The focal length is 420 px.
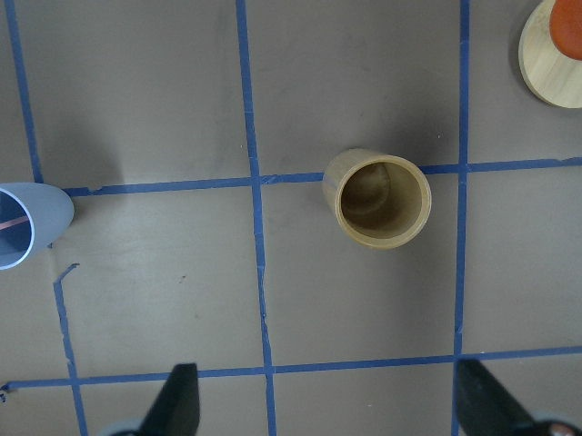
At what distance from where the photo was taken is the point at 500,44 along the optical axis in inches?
18.02

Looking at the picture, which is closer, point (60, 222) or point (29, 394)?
point (60, 222)

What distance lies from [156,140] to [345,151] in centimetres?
21.2

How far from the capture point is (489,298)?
518 millimetres

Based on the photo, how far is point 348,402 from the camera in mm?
544

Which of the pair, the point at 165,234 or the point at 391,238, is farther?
the point at 165,234

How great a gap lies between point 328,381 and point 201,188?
29.2 centimetres

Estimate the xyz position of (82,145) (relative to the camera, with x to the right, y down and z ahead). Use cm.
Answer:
(-24.0, -7.8, 47.1)

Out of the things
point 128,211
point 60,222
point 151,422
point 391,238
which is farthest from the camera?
point 128,211

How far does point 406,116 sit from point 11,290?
51.1 cm

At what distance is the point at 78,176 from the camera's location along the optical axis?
47.9 centimetres

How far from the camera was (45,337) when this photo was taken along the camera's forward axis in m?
0.518

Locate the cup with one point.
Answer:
(26,232)

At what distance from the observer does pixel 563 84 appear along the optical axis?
1.503 ft

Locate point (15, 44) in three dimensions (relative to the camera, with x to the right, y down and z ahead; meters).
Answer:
(-0.302, -0.183, 0.447)

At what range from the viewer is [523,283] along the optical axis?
0.515 m

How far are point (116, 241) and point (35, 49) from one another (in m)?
0.225

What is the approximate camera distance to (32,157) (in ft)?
1.553
